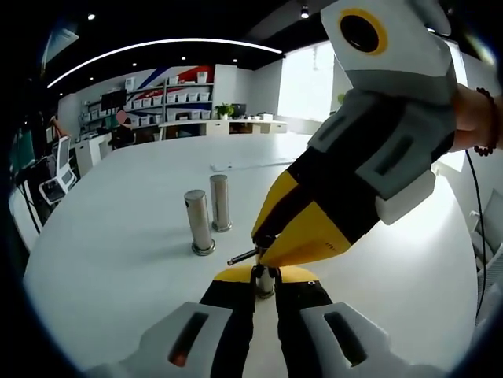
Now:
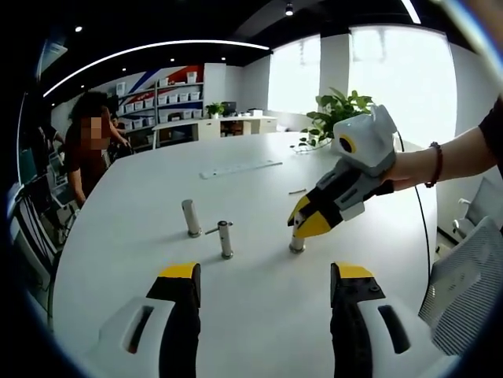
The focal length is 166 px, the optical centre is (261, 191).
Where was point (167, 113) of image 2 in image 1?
[175, 112]
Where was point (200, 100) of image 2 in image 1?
[210, 101]
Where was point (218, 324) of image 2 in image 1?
out of view
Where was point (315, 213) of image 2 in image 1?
moved
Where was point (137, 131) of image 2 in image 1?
[143, 128]
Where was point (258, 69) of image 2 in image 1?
[269, 73]
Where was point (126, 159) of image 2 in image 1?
[128, 149]
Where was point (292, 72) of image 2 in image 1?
[304, 77]
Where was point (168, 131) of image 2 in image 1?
[175, 130]
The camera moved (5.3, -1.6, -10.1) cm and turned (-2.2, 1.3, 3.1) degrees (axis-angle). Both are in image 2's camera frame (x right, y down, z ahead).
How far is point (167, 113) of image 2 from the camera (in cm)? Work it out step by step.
Match in image 1: (175, 112)
Lens distortion: too large to triangulate
Depth ~ 415.6 cm
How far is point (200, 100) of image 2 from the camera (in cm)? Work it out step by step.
Match in image 1: (210, 101)
Lens distortion: too large to triangulate
Depth ~ 443.8 cm
